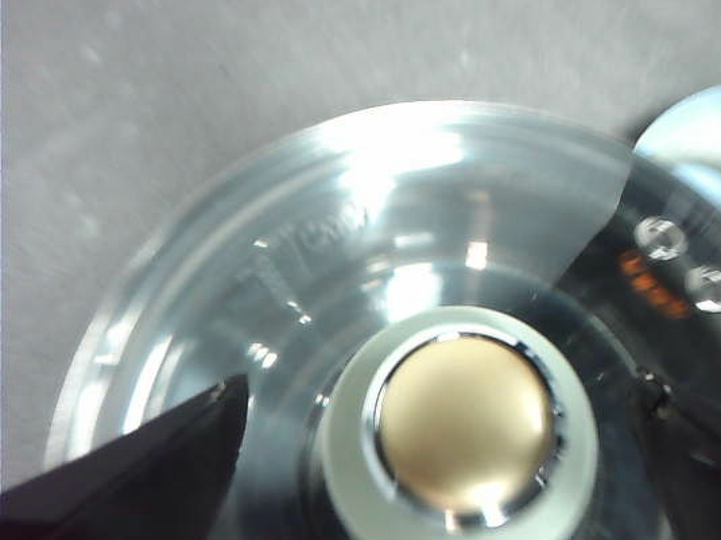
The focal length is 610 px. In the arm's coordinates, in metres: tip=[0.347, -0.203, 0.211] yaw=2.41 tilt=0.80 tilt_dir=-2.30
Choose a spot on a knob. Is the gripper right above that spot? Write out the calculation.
Knob: pixel (465, 430)
Where the gripper would land: (441, 393)
Error right in the image ≈ 0.005 m
Error up in the image ≈ -0.008 m
Image right, in the arm's axes = (cos(yaw), sin(yaw)) = (cos(2.41), sin(2.41)) = (-0.744, 0.668)
Image up, in the arm's axes = (-sin(yaw), cos(yaw)) = (-0.668, -0.744)
Move = error right × image right + error up × image up = 0.005 × (-0.744, 0.668) + (-0.008) × (-0.668, -0.744) = (0.002, 0.009) m
Target = tip + move = (0.347, -0.203) + (0.002, 0.009) = (0.349, -0.194) m
Length of the move = √(0.002² + 0.009²) = 0.009 m
Lined up (within 0.02 m)? 0.009 < 0.02, so yes
